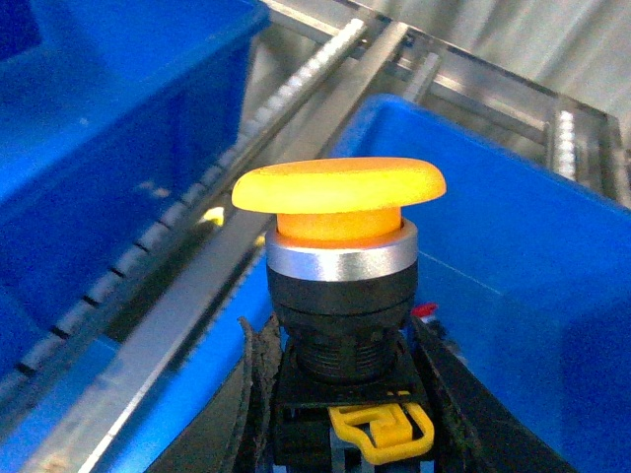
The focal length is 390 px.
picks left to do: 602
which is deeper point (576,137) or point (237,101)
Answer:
Of point (576,137) and point (237,101), the one farther from the camera is point (576,137).
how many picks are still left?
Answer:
602 picks
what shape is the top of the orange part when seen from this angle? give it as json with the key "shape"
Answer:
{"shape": "flattened rounded disc"}
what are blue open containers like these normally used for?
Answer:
they're normally used for storing and sorting items.
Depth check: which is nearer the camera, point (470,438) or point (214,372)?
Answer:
Of the two, point (470,438) and point (214,372), the one nearest the camera is point (470,438).
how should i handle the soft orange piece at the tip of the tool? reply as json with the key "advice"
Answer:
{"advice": "touch it gently and keep it away from sharp edges so it doesn't tear"}
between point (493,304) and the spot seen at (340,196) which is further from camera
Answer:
From the camera's viewpoint, the farther of point (493,304) and the spot seen at (340,196) is point (493,304).
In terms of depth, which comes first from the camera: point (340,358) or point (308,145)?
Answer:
For point (340,358) versus point (308,145), closer to the camera is point (340,358).
